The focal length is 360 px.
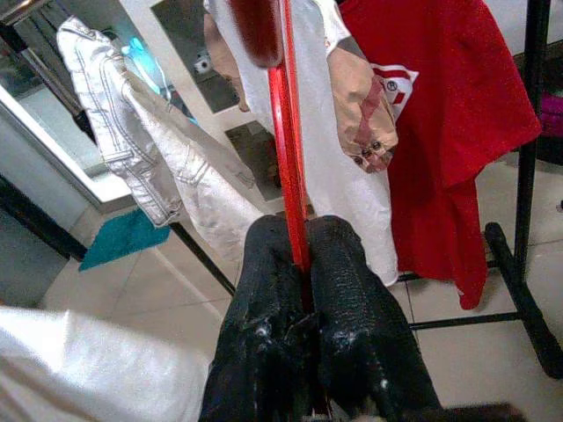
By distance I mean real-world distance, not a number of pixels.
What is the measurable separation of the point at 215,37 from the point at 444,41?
409 mm

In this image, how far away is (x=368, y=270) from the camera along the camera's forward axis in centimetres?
7.2

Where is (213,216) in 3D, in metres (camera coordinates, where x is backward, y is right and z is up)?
(-0.560, -0.111, -0.014)

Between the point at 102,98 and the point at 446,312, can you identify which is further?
the point at 446,312

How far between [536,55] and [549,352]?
0.634 metres

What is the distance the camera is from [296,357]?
5.9 centimetres

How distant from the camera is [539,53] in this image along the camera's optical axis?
1.623 feet

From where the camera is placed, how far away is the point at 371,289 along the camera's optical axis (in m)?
0.066

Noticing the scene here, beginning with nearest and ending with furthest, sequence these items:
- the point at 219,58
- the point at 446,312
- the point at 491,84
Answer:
1. the point at 491,84
2. the point at 219,58
3. the point at 446,312

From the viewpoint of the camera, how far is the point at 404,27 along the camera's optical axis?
415 mm

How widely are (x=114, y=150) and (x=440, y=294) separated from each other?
0.849 metres

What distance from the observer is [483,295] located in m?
0.895

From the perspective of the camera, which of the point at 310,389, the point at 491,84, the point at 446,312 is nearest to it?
the point at 310,389

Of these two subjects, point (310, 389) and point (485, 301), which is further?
point (485, 301)

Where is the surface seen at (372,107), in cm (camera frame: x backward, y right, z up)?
(-41.8, 10.5, 11.8)

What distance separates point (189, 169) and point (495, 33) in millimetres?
405

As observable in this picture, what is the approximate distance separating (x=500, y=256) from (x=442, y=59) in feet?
2.234

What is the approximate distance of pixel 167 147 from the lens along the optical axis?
490 millimetres

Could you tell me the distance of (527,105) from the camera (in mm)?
416

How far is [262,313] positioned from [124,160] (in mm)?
601

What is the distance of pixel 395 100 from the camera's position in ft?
1.549

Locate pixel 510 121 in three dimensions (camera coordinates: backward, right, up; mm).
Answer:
(-434, 279, 106)

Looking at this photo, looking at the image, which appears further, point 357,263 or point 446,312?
point 446,312
